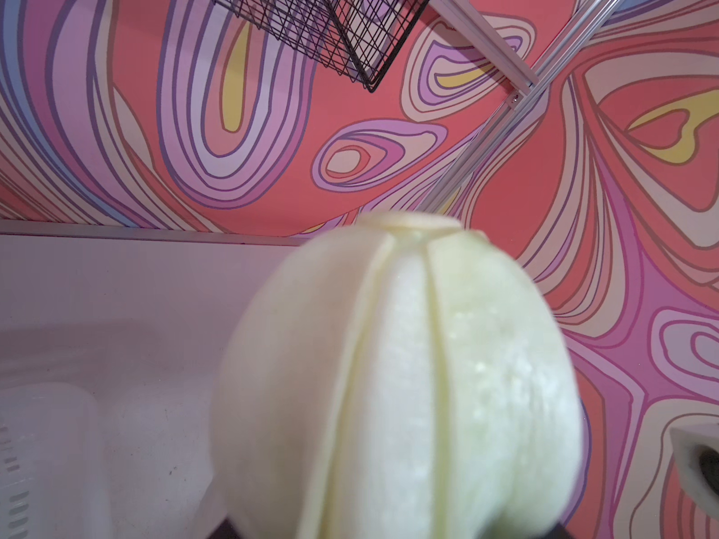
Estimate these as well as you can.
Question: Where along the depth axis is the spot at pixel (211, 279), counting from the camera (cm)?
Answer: Somewhere near 50.1 centimetres.

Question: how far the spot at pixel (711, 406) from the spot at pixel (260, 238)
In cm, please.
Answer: Around 73.8 centimetres, point to point.

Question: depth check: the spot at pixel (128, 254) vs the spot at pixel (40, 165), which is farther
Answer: The spot at pixel (128, 254), by depth.

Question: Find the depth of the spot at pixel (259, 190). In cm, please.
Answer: That's 54.2 centimetres.

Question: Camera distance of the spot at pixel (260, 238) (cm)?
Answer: The camera is 60.6 centimetres from the spot at pixel (260, 238).

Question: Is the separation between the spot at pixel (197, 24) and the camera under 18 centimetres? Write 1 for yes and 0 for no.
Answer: 0

